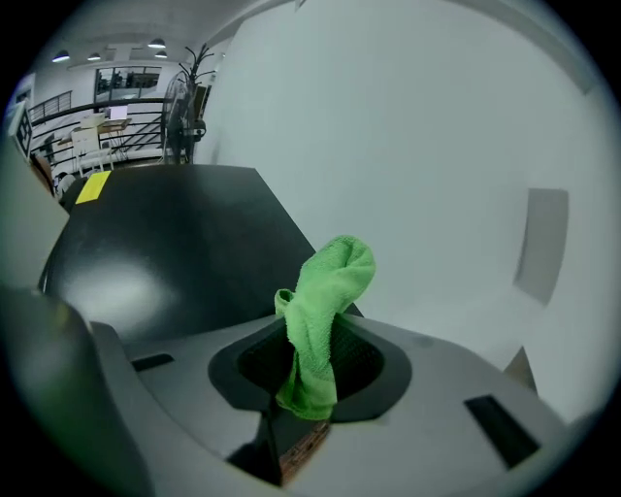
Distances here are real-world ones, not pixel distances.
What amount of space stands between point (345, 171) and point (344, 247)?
0.371 metres

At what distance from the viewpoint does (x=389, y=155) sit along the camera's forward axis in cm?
32.4

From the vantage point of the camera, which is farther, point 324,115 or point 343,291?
point 324,115

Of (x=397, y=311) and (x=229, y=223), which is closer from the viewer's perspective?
(x=229, y=223)

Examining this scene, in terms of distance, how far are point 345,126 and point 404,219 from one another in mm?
319

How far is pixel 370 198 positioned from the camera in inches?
15.18

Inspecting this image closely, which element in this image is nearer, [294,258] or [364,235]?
[294,258]

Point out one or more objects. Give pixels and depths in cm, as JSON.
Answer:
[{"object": "green cloth", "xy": [325, 310], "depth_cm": 9.3}]

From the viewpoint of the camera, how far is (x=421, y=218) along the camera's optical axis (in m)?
0.320

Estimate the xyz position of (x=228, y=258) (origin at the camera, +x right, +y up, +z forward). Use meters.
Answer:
(-0.101, -0.018, 0.158)

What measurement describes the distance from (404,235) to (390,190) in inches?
4.90

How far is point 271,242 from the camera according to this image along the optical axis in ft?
0.673

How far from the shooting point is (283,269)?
18.9cm

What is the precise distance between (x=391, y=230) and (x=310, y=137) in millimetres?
400

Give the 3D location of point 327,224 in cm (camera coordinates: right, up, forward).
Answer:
(4.5, 6.4, 48.5)

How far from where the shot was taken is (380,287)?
42.9 centimetres

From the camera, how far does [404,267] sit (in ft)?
1.230

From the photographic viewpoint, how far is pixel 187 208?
16.5cm
